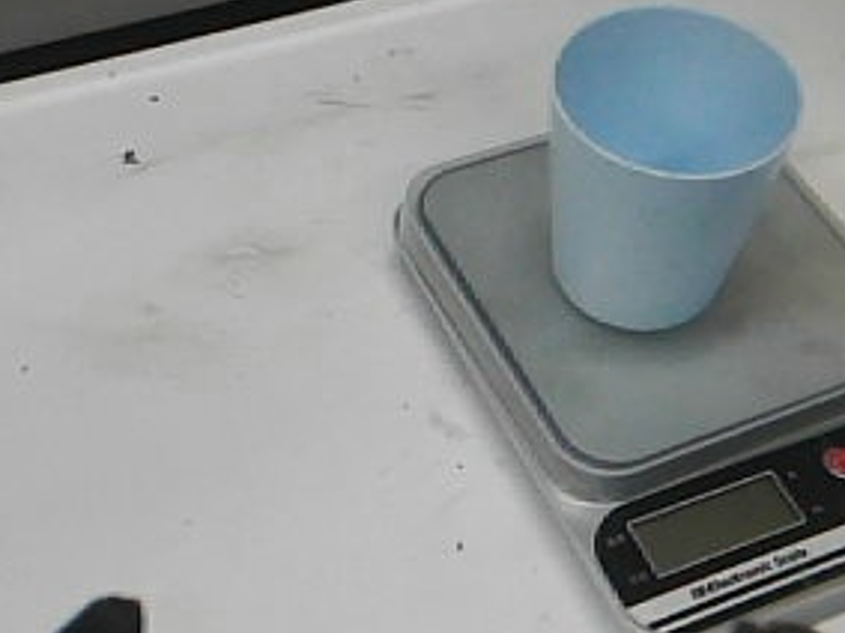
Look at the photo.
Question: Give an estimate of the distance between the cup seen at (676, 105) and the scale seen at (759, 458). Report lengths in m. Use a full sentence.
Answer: Between the cup seen at (676, 105) and the scale seen at (759, 458), the distance is 0.12 metres.

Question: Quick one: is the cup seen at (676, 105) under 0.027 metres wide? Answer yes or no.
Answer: No.

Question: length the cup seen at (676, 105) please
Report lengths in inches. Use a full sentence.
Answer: The longest measurement of the cup seen at (676, 105) is around 4 inches.

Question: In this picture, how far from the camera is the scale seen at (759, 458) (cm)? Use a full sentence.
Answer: Seen from the camera, the scale seen at (759, 458) lies at a depth of 47 centimetres.

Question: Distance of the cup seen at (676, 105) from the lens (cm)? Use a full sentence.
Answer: From where the picture was taken, the cup seen at (676, 105) is about 47 centimetres away.

